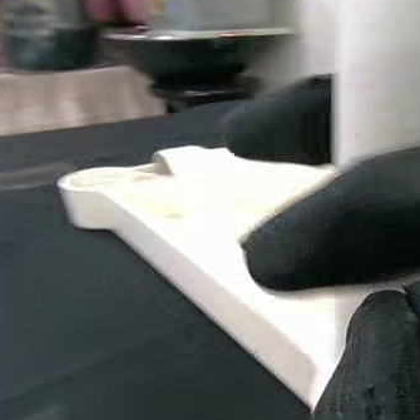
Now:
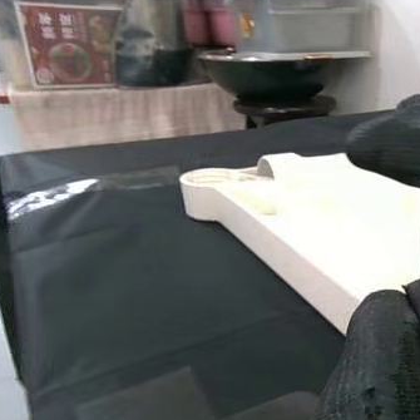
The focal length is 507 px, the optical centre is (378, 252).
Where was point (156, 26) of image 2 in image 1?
[53, 3]
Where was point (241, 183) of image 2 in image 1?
[135, 184]
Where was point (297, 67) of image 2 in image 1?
[215, 45]
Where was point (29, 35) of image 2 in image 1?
out of view
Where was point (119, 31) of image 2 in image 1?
[9, 8]
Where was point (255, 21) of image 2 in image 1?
out of view
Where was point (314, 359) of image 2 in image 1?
[209, 383]
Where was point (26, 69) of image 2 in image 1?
out of view
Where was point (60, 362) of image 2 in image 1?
out of view
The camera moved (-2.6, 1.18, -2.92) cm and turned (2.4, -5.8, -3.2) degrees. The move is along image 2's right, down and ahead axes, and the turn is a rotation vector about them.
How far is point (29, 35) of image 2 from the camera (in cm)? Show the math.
In image 1: out of view, so can't triangulate
Depth by eye ≈ 99.5 cm
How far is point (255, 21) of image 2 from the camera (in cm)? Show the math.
In image 1: out of view, so can't triangulate
Depth by eye ≈ 103.1 cm
